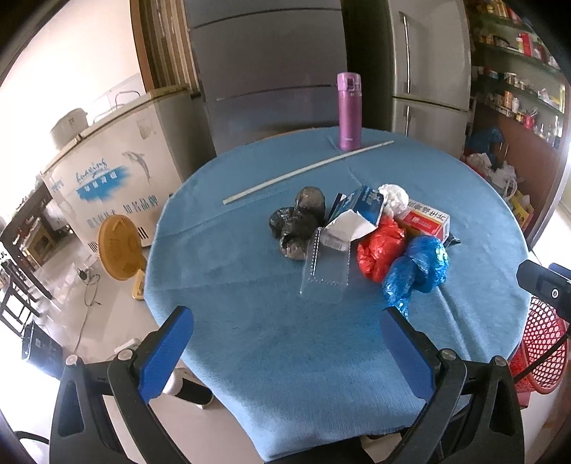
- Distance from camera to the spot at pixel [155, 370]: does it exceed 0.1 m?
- No.
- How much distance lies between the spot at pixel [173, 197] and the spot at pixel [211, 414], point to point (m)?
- About 0.774 m.
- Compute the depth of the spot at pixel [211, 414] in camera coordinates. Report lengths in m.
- About 0.615 m.
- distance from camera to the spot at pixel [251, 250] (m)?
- About 0.330 m.
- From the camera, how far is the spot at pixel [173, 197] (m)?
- About 0.484 m.
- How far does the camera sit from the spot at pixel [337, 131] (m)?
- About 0.696 m.
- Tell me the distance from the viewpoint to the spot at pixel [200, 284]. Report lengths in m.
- About 0.293 m.
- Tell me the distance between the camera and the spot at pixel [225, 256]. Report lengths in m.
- About 0.326 m.
